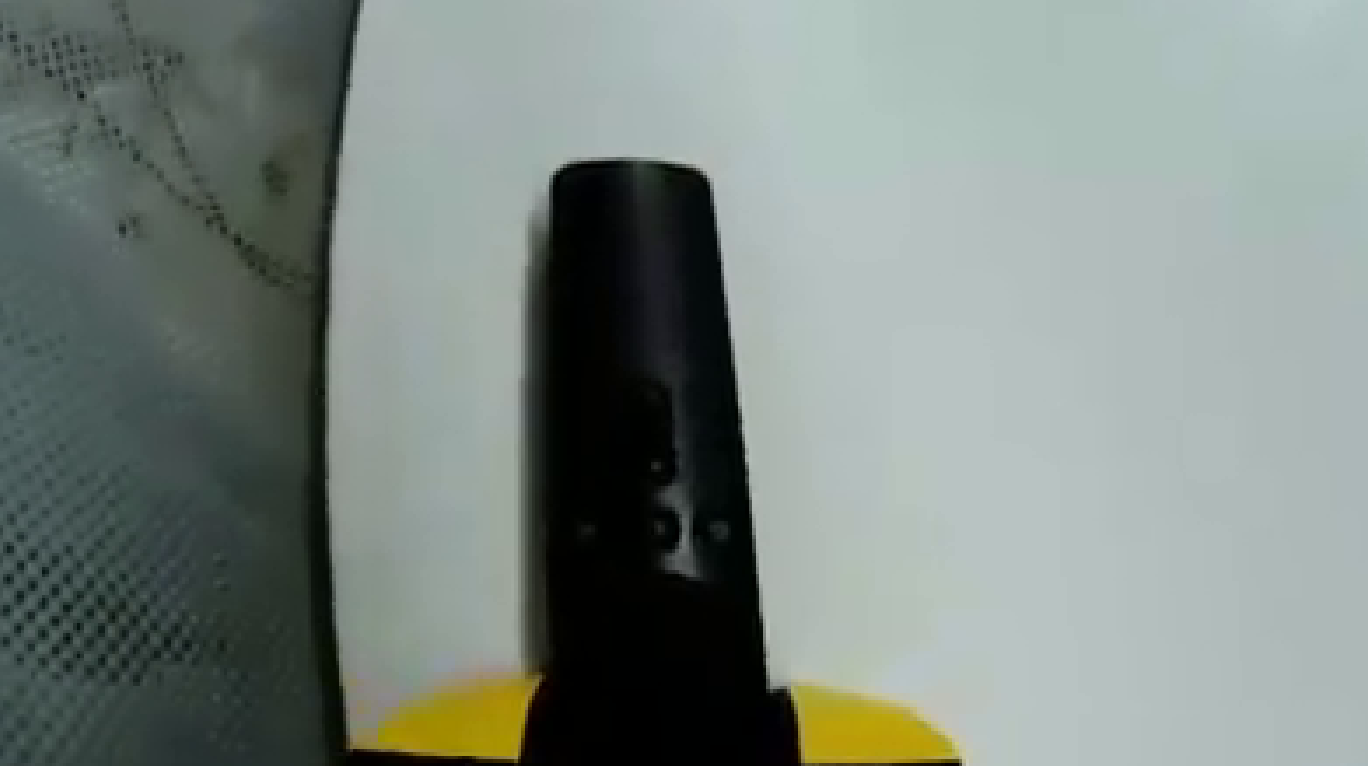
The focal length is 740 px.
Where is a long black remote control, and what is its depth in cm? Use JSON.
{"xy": [663, 722], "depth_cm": 10.4}
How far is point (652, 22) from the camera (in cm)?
21.5
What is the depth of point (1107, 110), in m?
0.202
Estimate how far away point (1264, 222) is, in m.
0.182
